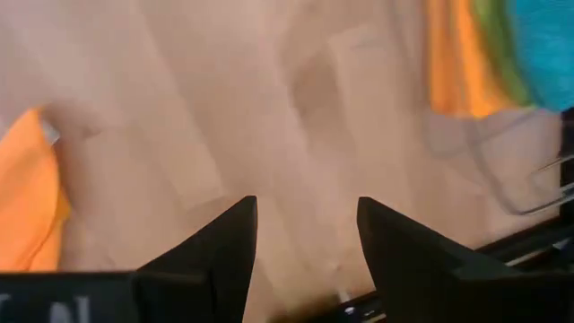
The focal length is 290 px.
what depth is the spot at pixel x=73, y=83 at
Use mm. 247 millimeters
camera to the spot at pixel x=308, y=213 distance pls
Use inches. 13 inches
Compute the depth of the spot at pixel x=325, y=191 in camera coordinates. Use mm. 320 millimeters
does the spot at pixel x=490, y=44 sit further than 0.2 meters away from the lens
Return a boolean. True
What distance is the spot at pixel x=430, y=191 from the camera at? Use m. 0.34 meters
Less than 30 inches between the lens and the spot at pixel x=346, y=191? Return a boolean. True
